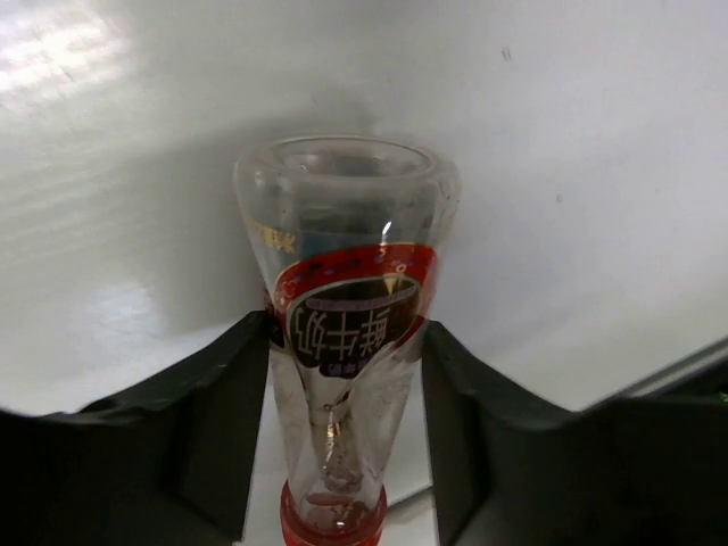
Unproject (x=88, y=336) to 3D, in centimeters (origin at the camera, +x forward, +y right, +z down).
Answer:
(14.0, -8.7, 1.9)

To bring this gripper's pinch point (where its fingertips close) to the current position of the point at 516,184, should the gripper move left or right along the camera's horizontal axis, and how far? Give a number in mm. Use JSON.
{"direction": "right", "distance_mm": 64}

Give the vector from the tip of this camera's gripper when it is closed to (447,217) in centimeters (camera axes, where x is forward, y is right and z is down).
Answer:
(1.0, 3.6, -3.8)

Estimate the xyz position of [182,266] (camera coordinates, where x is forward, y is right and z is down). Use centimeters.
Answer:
(14.1, -5.7, -0.3)

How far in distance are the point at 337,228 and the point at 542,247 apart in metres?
0.11

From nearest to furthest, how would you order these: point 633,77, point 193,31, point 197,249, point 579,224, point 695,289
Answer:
point 193,31 < point 197,249 < point 633,77 < point 579,224 < point 695,289

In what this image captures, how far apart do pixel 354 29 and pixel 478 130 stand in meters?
0.05

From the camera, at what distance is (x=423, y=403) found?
7.7 centimetres

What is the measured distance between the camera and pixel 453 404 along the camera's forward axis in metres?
0.08

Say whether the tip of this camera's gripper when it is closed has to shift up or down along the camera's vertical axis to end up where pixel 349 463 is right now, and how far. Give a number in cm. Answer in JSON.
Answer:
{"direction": "down", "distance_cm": 4.3}

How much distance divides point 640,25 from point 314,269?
0.489ft

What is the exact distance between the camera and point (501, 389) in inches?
3.49

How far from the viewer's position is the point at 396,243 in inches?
4.60

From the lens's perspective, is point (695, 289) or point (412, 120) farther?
point (695, 289)

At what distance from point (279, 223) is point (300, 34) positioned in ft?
0.18

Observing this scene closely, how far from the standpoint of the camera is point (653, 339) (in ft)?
0.80

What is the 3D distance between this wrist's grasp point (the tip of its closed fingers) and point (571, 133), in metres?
0.11

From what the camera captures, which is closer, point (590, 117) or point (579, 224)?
point (590, 117)

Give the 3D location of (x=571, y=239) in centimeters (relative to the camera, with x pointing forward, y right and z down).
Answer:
(19.2, 8.9, -1.6)

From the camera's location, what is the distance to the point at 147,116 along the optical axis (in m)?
0.12

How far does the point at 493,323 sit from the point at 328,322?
0.343 feet

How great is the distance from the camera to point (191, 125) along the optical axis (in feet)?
0.41

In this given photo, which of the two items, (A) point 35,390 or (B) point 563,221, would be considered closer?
(A) point 35,390

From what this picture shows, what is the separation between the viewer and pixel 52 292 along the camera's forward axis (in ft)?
0.43

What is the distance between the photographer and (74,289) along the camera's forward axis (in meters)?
0.13

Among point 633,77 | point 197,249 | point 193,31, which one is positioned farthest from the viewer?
point 633,77
